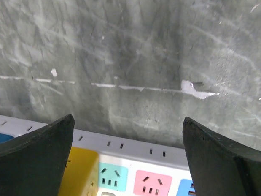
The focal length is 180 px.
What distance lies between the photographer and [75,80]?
0.177 meters

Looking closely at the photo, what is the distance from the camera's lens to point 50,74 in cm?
17.9

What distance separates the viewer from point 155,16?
5.63 inches

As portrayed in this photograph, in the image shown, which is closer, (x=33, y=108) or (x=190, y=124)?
(x=190, y=124)

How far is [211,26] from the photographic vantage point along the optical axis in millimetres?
139

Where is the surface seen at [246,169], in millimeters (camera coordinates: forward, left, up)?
(63, -41, -25)

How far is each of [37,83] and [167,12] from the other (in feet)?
0.460

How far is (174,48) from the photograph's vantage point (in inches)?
5.93

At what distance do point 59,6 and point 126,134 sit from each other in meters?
0.134

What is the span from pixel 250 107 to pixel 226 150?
10.5 centimetres

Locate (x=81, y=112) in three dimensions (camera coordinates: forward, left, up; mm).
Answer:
(191, 50, -16)

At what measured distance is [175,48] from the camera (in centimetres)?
15.0

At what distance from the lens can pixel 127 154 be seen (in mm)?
172

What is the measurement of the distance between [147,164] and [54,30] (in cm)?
14.6

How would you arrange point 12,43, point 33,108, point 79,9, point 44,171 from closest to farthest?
point 44,171
point 79,9
point 12,43
point 33,108

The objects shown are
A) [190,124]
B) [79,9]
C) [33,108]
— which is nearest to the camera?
[190,124]

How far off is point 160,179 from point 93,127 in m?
0.086

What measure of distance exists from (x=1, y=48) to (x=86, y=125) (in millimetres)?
111

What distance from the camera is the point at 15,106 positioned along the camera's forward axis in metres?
0.201

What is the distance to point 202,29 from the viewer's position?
141mm

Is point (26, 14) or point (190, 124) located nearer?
point (190, 124)

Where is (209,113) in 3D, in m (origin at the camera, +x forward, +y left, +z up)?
(0.169, -0.074, -0.015)

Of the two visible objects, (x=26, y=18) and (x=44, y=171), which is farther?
(x=26, y=18)
